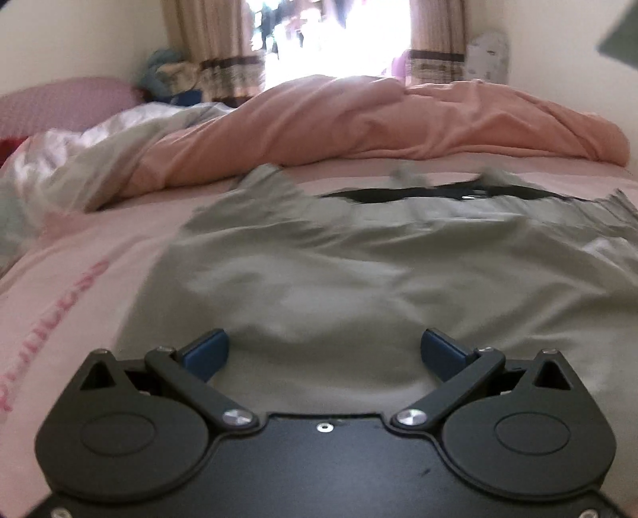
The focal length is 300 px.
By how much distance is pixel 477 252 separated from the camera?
0.195 meters

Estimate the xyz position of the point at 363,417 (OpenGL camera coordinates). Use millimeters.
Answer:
(8, -35, -62)

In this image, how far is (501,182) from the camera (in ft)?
0.973

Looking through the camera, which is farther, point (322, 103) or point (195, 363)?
point (322, 103)

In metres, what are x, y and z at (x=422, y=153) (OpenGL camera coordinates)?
(0.188, 0.221, -0.536)

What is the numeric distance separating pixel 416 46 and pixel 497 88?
1.721 m

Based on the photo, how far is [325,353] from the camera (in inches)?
5.86

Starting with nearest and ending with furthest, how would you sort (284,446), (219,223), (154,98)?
(284,446) < (219,223) < (154,98)

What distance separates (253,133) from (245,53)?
168.5cm

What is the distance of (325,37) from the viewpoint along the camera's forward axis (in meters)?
2.126

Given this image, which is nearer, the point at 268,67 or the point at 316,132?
the point at 316,132

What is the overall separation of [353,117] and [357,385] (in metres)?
0.523

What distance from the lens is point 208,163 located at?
500 millimetres

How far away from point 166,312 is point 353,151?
1.591 feet

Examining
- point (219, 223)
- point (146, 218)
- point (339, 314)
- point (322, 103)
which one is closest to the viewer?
point (339, 314)

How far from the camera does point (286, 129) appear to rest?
504mm

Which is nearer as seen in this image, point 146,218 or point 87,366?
point 87,366

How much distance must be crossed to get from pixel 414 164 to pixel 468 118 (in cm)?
21.6

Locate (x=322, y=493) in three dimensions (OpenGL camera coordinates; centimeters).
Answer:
(-0.1, -3.9, -4.1)

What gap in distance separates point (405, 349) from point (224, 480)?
0.122m

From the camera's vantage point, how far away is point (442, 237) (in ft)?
0.672

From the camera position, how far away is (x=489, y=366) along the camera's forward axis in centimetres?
8.0

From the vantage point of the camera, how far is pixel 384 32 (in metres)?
1.999
